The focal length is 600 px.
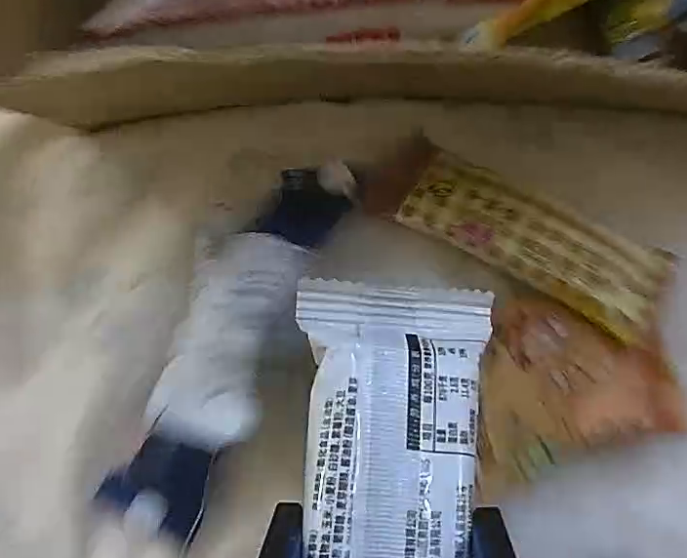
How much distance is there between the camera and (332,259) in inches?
6.93

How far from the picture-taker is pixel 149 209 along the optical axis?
0.569 feet

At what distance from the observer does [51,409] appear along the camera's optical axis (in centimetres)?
15.3

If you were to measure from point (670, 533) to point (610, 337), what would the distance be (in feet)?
0.23

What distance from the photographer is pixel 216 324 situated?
0.15 m

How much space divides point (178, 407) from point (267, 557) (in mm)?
66

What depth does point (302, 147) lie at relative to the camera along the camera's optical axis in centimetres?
18.5

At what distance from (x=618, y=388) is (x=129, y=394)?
0.14m

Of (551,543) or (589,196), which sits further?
(589,196)

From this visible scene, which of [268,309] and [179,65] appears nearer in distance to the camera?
[179,65]

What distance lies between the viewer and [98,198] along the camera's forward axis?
172 mm

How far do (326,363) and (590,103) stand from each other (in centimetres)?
14.0

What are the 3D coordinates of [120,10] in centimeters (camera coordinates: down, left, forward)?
(-5.7, 4.6, 11.0)

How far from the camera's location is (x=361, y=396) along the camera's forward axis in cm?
11.2

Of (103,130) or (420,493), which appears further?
(103,130)

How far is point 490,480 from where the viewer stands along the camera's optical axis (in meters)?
0.15

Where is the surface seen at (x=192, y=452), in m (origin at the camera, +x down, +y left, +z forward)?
(0.044, 0.040, 0.148)
